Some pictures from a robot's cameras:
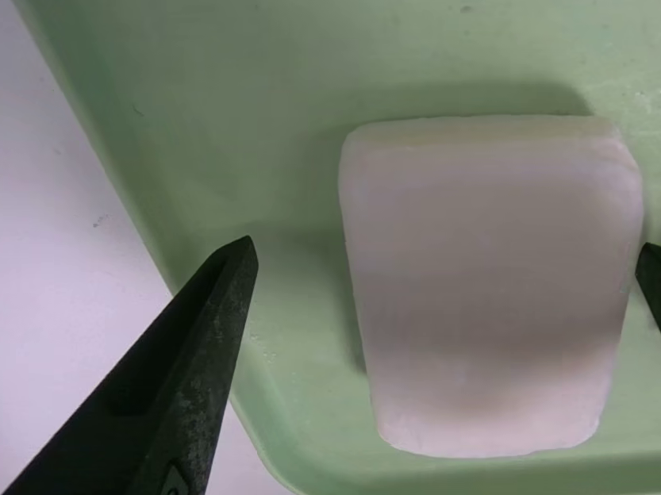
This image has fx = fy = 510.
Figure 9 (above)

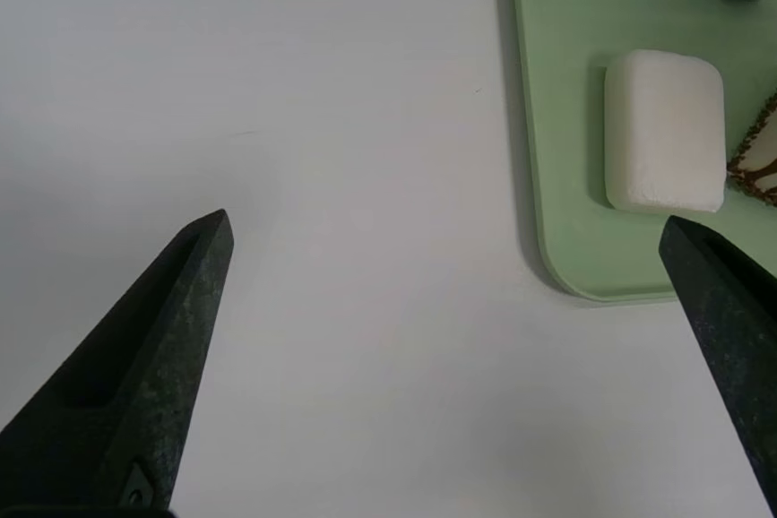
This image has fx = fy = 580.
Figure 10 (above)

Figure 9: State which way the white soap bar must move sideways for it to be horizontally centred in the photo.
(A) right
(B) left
(B) left
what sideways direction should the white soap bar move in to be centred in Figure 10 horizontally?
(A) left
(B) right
(A) left
